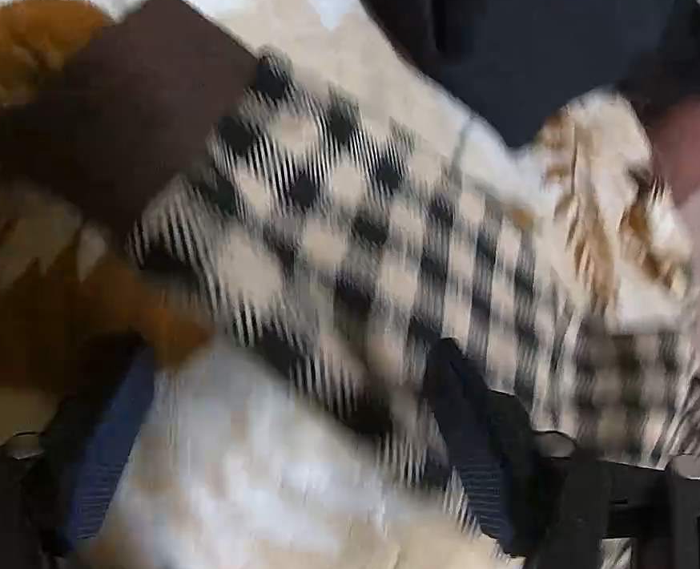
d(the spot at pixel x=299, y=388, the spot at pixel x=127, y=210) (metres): 0.070
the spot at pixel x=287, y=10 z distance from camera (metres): 0.188
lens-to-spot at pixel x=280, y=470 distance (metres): 0.133
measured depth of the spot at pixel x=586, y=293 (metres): 0.308
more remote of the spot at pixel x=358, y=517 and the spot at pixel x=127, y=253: spot at pixel x=358, y=517
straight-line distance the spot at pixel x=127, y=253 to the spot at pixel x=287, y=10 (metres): 0.136
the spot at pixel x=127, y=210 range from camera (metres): 0.117
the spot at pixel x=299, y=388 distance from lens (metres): 0.143
